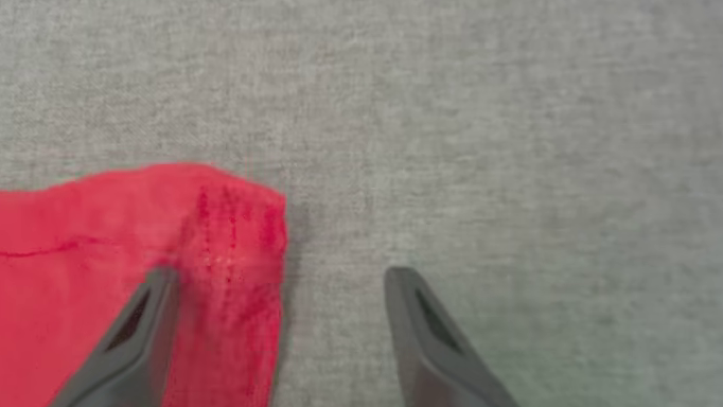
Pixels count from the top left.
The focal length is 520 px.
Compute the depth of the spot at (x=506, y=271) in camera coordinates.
11.4 cm.
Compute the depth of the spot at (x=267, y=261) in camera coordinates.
11.4 cm.
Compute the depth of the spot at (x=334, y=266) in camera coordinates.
11.5 cm.
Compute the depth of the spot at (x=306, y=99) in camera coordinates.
13.0 cm.
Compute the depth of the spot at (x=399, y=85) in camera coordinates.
13.1 cm.
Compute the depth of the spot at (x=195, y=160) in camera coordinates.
12.6 cm.
